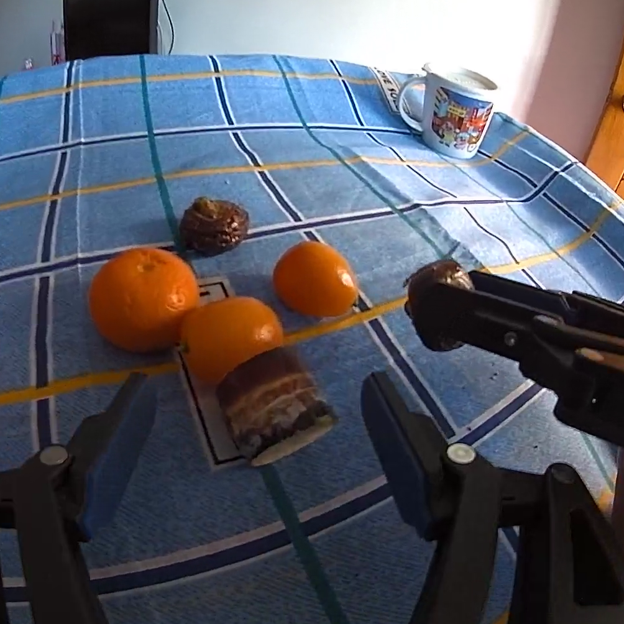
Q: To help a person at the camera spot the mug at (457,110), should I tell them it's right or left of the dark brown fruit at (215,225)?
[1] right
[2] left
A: [1] right
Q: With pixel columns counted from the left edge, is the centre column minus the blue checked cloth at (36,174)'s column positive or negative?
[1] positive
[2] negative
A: [1] positive
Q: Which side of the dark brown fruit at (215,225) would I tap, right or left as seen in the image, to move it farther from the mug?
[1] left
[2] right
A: [2] right
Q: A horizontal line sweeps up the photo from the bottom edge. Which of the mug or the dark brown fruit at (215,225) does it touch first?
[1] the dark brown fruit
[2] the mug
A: [1] the dark brown fruit
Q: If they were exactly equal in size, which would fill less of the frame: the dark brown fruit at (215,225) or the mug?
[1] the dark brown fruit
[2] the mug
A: [2] the mug
